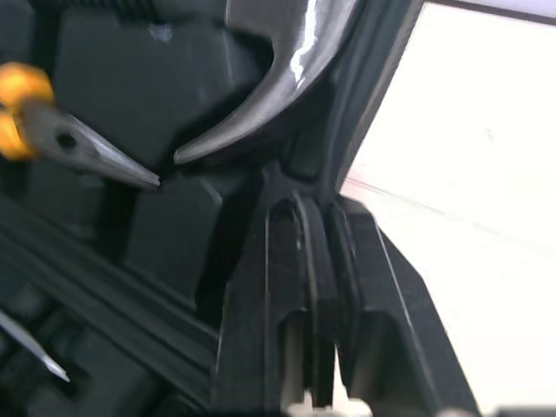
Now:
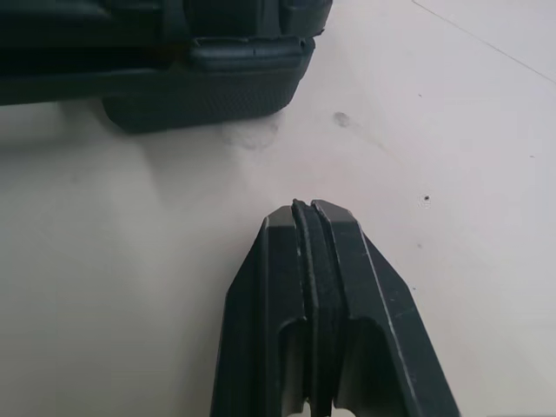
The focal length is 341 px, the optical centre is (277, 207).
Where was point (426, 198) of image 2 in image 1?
out of view
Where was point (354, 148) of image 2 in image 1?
out of view
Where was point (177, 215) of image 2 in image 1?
out of view
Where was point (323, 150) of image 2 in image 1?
out of view
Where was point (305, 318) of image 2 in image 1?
on the gripper
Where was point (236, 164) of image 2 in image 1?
out of view
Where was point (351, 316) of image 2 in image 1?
on the gripper
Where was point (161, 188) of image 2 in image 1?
out of view
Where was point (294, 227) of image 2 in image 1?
on the gripper
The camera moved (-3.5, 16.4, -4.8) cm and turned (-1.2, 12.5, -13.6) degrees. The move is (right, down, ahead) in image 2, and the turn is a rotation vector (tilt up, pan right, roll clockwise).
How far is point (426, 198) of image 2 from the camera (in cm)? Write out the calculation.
Match in image 1: out of view, so can't triangulate
Depth by eye ≈ 14.6 cm
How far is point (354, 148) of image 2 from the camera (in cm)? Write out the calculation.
Match in image 1: out of view, so can't triangulate
Depth by eye ≈ 15.2 cm
